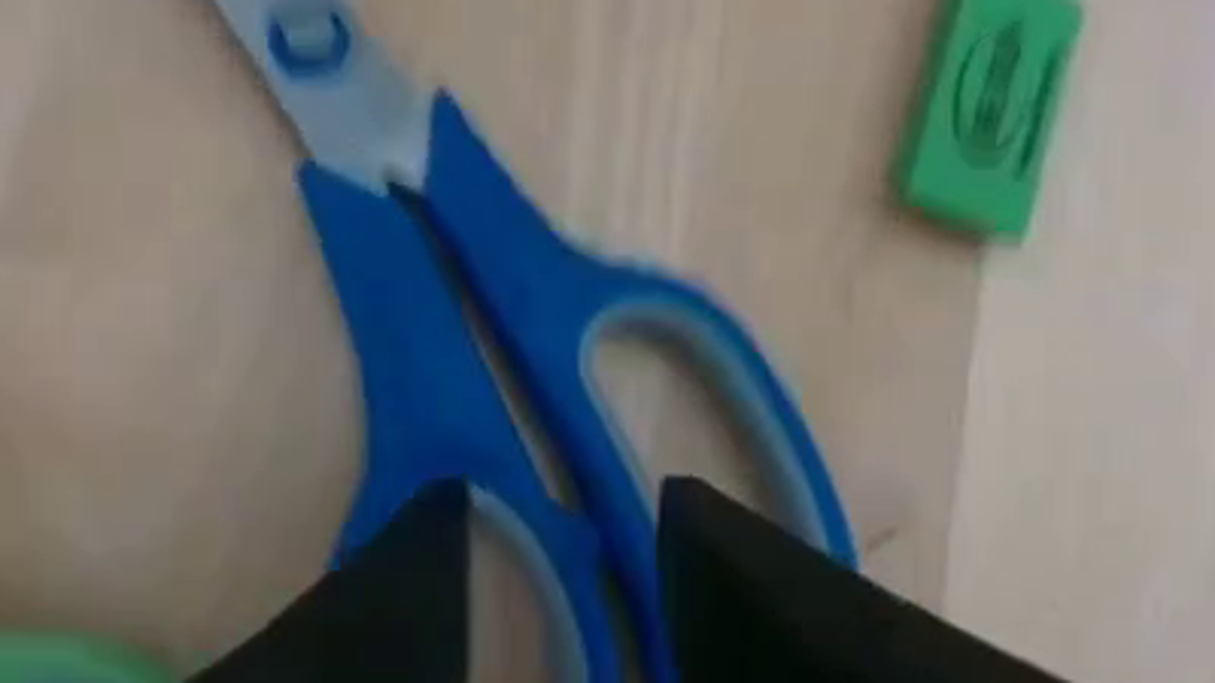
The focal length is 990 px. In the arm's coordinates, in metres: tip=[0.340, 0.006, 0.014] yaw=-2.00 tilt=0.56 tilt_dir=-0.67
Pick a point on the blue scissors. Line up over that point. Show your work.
Blue scissors: at (411, 192)
Spot straight below the gripper: (527, 513)
Error right in the image ≈ -0.016 m
Error up in the image ≈ 0.043 m
Image right, in the arm's axes = (cos(yaw), sin(yaw)) = (cos(-2.00), sin(-2.00)) = (-0.416, -0.909)
Image up, in the arm's axes = (-sin(yaw), cos(yaw)) = (0.909, -0.416)
Move = error right × image right + error up × image up = -0.016 × (-0.416, -0.909) + 0.043 × (0.909, -0.416) = (0.046, -0.003) m
Goal = tip + move = (0.340, 0.006) + (0.046, -0.003) = (0.386, 0.003) m
Distance to move = √(0.046² + (-0.003)²) = 0.046 m
Already lined up (within 0.02 m)? 0.046 ≥ 0.02, so no
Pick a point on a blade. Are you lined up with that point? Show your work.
Blade: at (350, 98)
Spot straight below the gripper: (527, 513)
Error right in the image ≈ -0.024 m
Error up in the image ≈ 0.056 m
Image right, in the arm's axes = (cos(yaw), sin(yaw)) = (cos(-2.00), sin(-2.00)) = (-0.416, -0.909)
Image up, in the arm's axes = (-sin(yaw), cos(yaw)) = (0.909, -0.416)
Move = error right × image right + error up × image up = -0.024 × (-0.416, -0.909) + 0.056 × (0.909, -0.416) = (0.061, -0.001) m
Goal = tip + move = (0.340, 0.006) + (0.061, -0.001) = (0.401, 0.005) m
Distance to move = √(0.061² + (-0.001)²) = 0.061 m
Lined up (within 0.02 m)? 0.061 ≥ 0.02, so no
